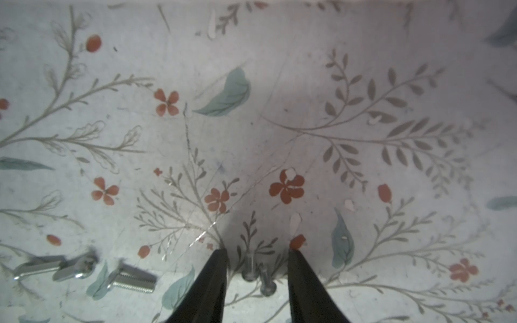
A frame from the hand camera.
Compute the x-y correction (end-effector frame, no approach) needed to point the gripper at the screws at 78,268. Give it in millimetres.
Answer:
Move 94 millimeters to the left and 3 millimeters down.
